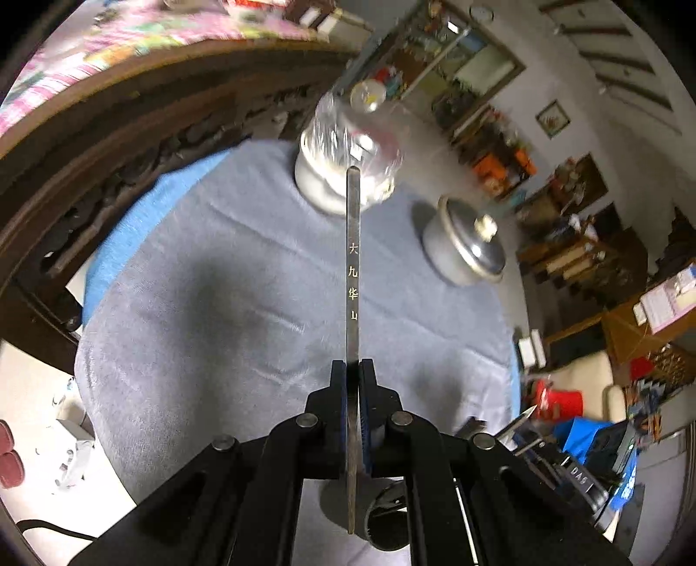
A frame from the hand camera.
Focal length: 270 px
distance the flat metal utensil near <353, 270> and the spot at <507, 107>
Report lengths in cm. -> 491.6 cm
Estimate the camera's range to the spot at <222, 360>. Report lengths in cm. -> 28.0 cm
Range to the grey-clothed table near <209, 279> in cm? -> 30.8 cm
I want to know how far the flat metal utensil near <353, 270> is from the camera. Report lengths in cm. -> 11.3 cm
